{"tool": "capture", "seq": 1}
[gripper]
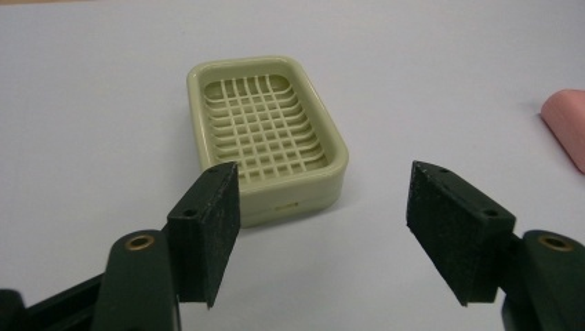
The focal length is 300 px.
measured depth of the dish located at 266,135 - 20.2 cm
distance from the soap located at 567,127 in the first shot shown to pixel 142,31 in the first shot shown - 38.7 cm
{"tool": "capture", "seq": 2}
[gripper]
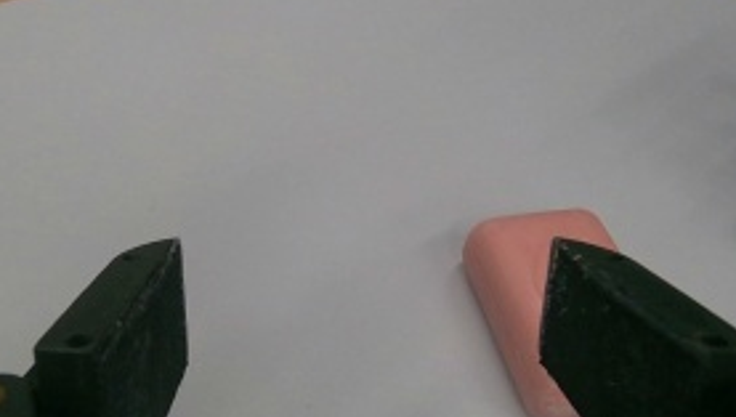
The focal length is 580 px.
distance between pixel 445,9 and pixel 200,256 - 23.3 cm
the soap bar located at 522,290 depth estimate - 20.8 cm
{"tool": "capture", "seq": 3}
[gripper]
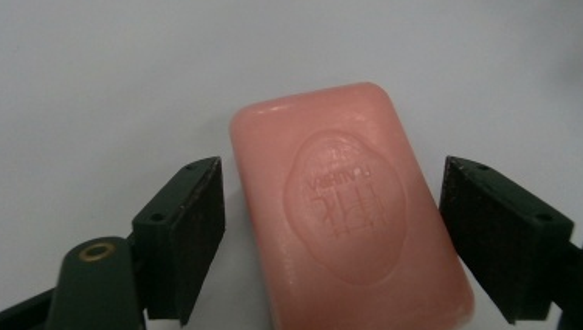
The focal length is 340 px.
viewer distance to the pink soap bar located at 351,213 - 9.1 cm
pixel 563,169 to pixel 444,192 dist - 7.2 cm
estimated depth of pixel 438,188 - 12.4 cm
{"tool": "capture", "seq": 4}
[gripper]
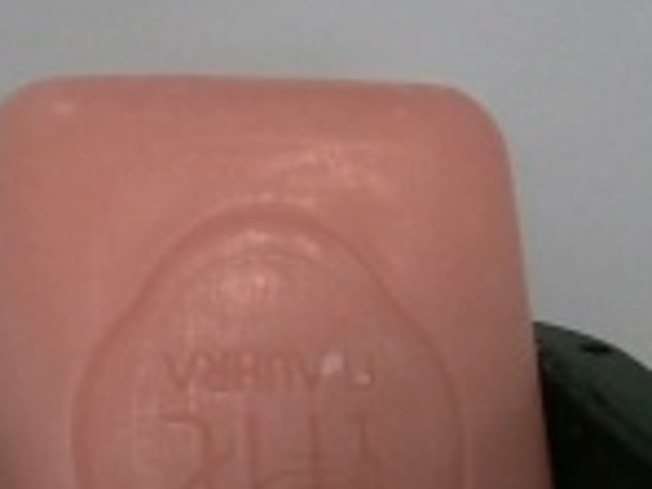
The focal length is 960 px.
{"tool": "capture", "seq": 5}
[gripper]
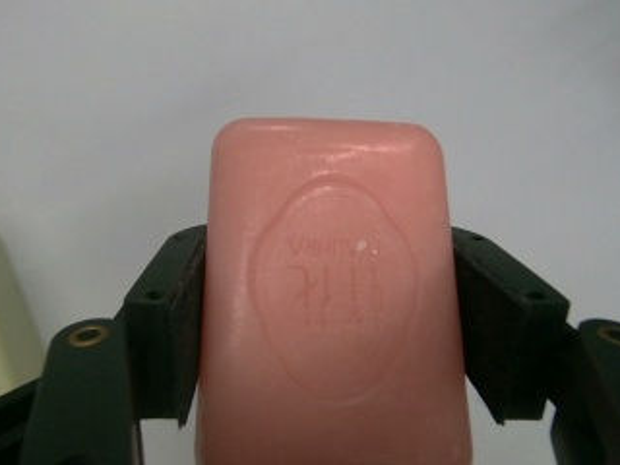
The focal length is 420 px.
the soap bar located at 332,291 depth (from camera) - 7.9 cm
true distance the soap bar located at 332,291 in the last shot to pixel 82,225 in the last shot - 15.9 cm
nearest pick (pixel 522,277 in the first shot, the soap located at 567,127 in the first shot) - pixel 522,277 in the first shot
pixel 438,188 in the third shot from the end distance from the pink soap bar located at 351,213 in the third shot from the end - 5.0 cm
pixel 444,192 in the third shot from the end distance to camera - 9.4 cm
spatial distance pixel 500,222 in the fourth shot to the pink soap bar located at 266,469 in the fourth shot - 3.2 cm
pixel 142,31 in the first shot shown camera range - 29.7 cm
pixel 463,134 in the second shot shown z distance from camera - 29.9 cm
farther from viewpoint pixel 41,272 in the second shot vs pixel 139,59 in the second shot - pixel 139,59 in the second shot
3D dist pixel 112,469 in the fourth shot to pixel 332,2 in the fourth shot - 7.9 cm
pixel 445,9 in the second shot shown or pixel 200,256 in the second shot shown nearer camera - pixel 200,256 in the second shot shown
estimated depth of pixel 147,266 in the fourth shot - 8.0 cm
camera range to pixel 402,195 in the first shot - 19.9 cm
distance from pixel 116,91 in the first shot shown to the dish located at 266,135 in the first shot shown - 13.6 cm
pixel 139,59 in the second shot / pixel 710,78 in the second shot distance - 32.3 cm
